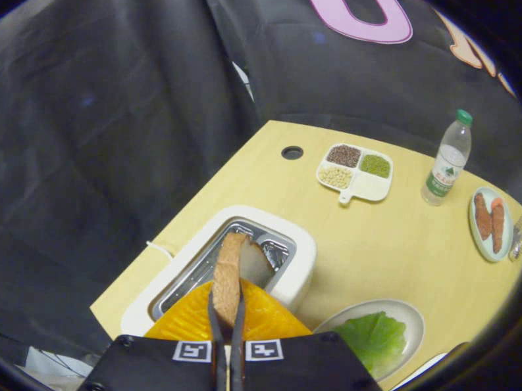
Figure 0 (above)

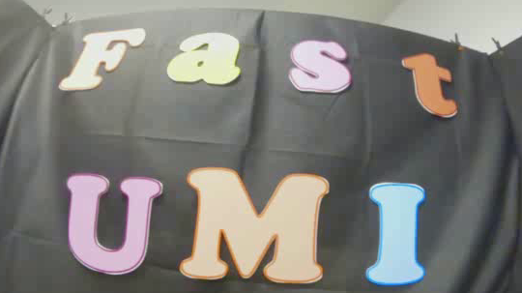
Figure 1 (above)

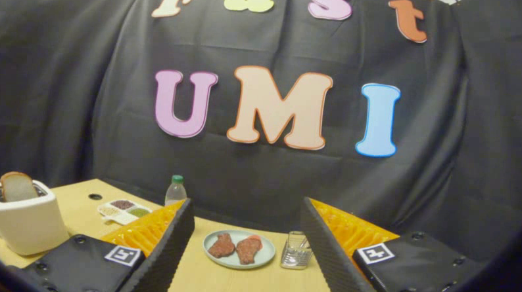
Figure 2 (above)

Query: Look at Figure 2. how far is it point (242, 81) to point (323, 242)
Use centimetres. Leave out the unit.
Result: 64.1
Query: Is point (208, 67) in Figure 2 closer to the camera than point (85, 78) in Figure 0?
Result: No.
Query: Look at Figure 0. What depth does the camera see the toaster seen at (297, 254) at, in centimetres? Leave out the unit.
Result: 15.0
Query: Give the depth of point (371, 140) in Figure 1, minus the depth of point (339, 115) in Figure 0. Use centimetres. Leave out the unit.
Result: 22.3
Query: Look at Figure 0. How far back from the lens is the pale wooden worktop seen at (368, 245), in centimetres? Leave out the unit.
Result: 29.0
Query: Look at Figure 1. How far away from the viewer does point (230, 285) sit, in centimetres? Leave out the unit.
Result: 60.4
